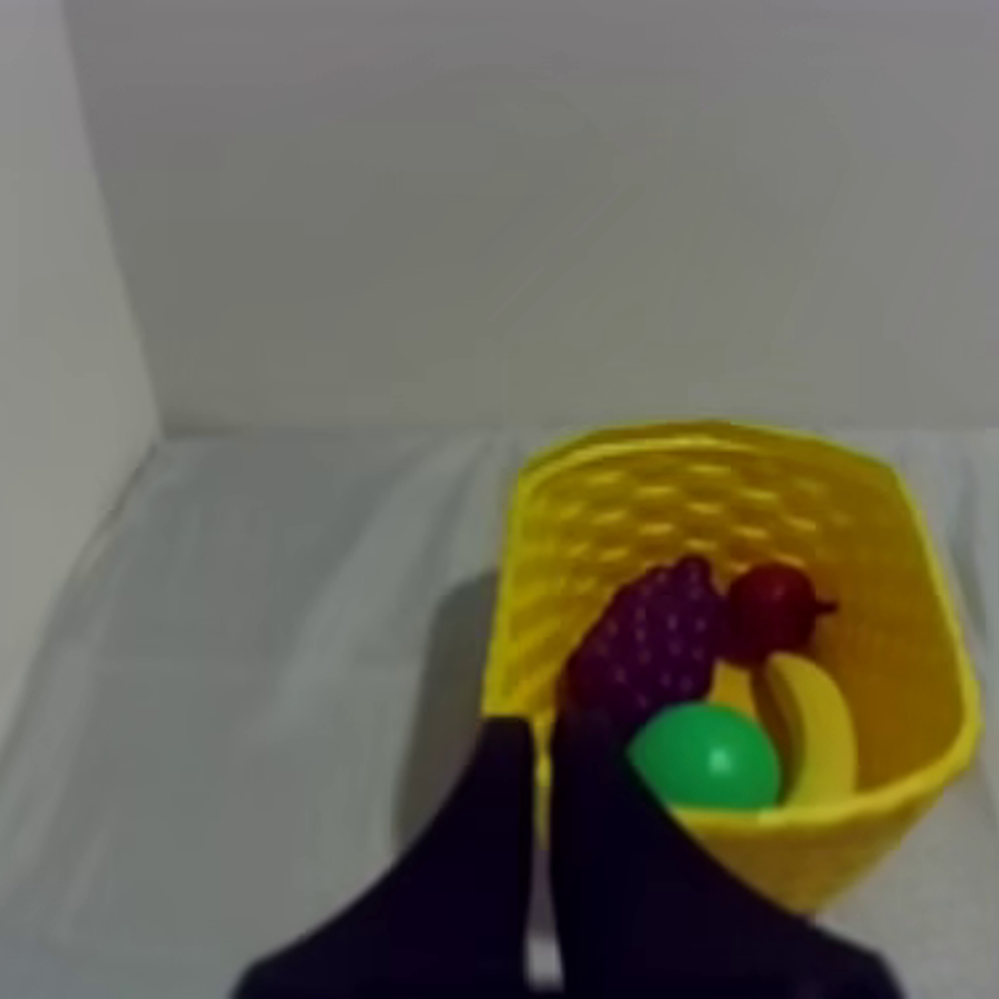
Can I get the width of the small red fruit at (774, 604), in centimetres?
Answer: 5.3 centimeters
I'm trying to figure out if the small red fruit at (774, 604) or the green fruit at (700, 750) is closer to the camera. Which?
Answer: the green fruit
What's the length of the vector from the small red fruit at (774, 604) to the green fruit at (700, 750), in centimetres?
Answer: 12.4 centimeters
